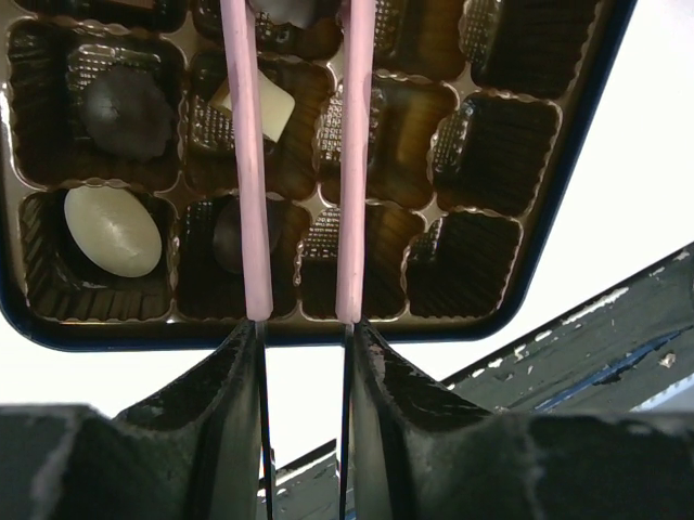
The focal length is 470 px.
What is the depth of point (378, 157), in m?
0.194
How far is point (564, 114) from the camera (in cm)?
16.2
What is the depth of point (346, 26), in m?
0.108
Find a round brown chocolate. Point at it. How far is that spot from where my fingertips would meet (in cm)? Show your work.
Where the fingertips would meet: pixel (306, 320), depth ~ 14.9 cm
Round brown chocolate: pixel (127, 113), depth ~ 15.1 cm
Forward = object depth - fingertip depth = 15.1 - 14.9 = 0.2 cm
Right of the fingertips ~ -5.8 cm
Down from the fingertips ~ -6.7 cm
Total distance = sqrt(forward**2 + right**2 + down**2) = sqrt(0.2**2 + (-5.8)**2 + (-6.7)**2) = 8.9 cm
